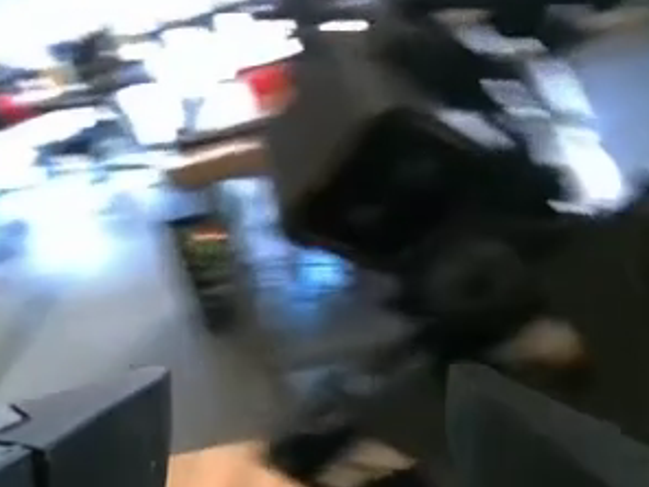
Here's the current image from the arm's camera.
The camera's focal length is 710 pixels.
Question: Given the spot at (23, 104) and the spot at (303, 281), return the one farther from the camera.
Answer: the spot at (23, 104)

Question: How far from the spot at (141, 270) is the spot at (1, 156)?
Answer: about 1.7 m

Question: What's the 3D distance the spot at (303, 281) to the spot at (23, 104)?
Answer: about 2.5 m

